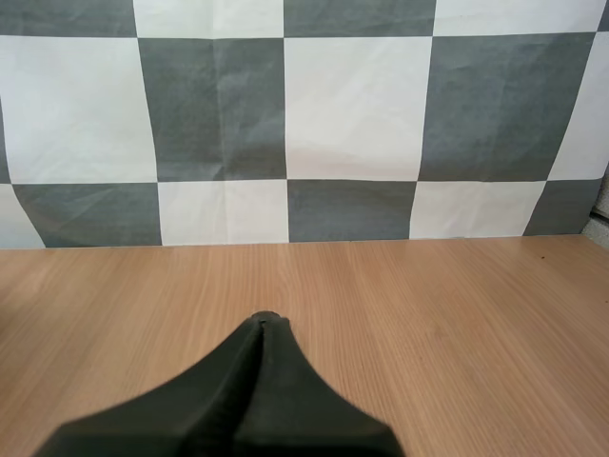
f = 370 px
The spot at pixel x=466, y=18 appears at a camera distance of 37.2 cm.
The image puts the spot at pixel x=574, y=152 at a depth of 42.7 cm.
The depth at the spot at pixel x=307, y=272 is 40.4 cm.
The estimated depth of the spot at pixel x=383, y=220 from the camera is 46.0 cm.
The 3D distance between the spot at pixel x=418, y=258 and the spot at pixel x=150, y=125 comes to 34.1 cm.
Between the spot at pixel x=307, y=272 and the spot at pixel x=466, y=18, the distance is 30.8 cm.
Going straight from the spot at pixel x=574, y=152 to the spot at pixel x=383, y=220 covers 23.2 cm.
